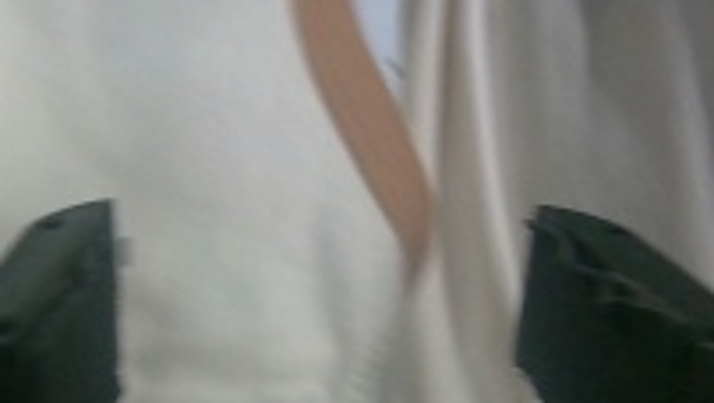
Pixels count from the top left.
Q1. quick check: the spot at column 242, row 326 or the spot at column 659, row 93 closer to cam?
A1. It looks like the spot at column 242, row 326 is nearer.

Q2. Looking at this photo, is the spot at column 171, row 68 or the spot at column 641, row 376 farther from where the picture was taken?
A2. I think the spot at column 171, row 68.

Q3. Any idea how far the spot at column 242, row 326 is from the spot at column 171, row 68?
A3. I'd say 5.4 centimeters.

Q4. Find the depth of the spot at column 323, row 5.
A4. 16.3 centimeters, roughly.

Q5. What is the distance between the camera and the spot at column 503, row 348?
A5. 17.2 centimeters.

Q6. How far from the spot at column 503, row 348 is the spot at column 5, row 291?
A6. Roughly 12.2 centimeters.

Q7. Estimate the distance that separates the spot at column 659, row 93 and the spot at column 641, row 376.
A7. 10.0 centimeters or so.

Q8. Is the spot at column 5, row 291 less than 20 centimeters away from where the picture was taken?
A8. yep

